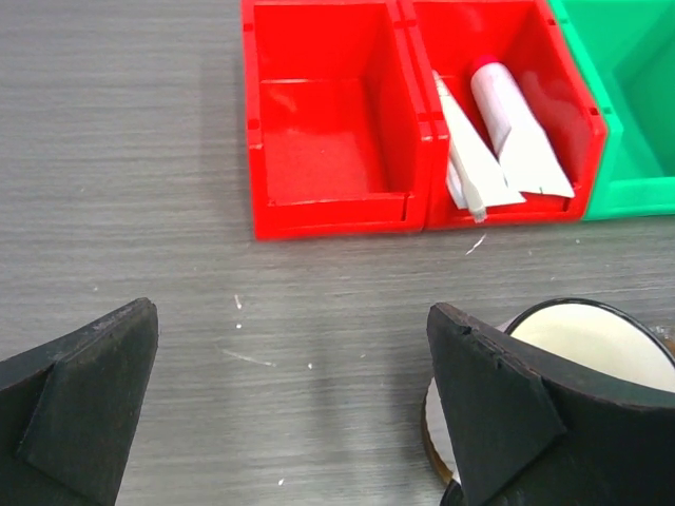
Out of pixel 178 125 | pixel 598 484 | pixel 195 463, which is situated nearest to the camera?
pixel 598 484

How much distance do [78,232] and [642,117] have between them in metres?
0.49

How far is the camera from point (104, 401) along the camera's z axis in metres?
0.10

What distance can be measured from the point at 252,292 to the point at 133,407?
200 mm

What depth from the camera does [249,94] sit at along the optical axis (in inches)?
11.85

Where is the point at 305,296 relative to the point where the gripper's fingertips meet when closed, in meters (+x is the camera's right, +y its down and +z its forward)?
(-0.008, 0.012, 0.177)

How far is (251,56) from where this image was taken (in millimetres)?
317

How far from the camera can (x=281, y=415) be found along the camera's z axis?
289 millimetres

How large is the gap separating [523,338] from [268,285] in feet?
0.58

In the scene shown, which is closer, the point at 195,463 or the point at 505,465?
the point at 505,465

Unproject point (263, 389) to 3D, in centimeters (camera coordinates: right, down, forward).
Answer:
(-4.9, 8.9, 29.5)

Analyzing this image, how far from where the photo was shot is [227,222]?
34.2 cm

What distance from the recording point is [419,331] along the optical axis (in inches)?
12.83

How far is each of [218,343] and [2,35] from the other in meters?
0.36

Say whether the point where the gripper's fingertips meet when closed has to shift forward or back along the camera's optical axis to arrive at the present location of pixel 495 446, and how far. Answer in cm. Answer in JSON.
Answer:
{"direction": "back", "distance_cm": 4.7}

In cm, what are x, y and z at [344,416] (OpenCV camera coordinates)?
(0.4, 10.6, 29.5)

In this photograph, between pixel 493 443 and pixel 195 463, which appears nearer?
pixel 493 443

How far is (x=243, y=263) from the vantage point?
0.33m

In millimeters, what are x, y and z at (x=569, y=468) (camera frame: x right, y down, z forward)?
(37, 34, 75)

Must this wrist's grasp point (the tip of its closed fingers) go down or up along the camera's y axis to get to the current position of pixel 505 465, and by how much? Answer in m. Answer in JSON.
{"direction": "down", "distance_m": 0.025}

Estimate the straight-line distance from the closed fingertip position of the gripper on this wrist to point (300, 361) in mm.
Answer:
166

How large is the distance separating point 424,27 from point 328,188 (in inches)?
6.20

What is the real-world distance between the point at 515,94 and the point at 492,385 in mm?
331

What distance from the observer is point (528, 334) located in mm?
208

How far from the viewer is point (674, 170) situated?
1.322 feet

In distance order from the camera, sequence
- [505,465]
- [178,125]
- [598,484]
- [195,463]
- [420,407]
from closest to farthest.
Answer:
[598,484] → [505,465] → [195,463] → [420,407] → [178,125]

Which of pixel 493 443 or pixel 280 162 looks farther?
pixel 280 162
